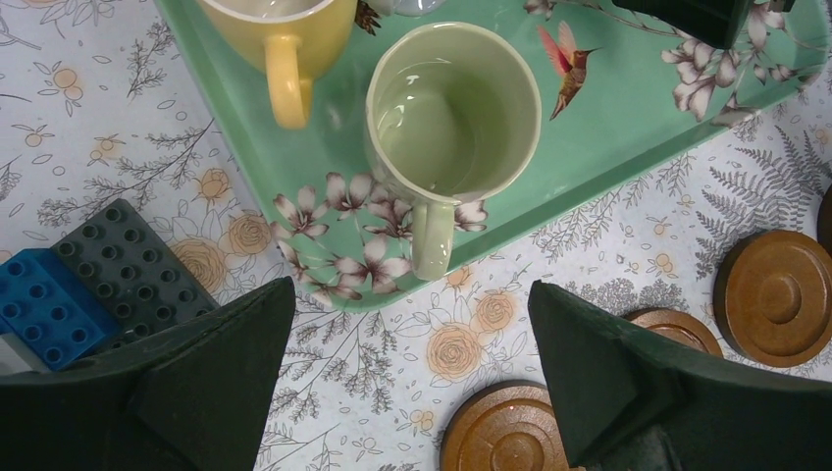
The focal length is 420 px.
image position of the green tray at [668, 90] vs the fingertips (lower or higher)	higher
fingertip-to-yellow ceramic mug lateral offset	left 5.6 centimetres
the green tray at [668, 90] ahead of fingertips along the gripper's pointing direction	21.4 centimetres
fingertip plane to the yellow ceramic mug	10.7 centimetres
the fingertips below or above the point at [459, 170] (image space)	below
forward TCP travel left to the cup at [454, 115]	16.9 centimetres
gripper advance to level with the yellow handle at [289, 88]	9.0 centimetres
